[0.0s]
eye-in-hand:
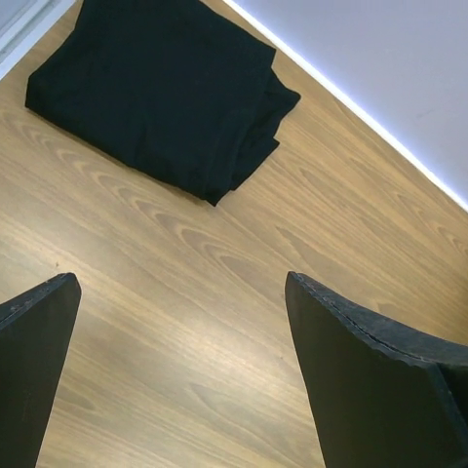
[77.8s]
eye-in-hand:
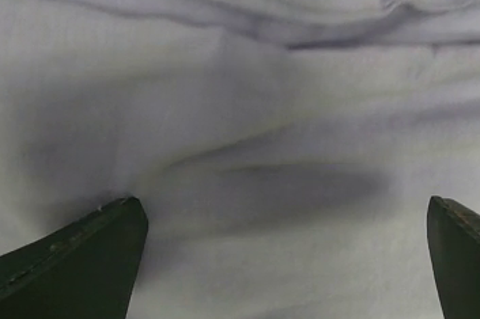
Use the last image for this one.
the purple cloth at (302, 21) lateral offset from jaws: Right 5 mm
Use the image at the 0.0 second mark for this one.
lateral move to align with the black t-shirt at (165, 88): Left 29 mm
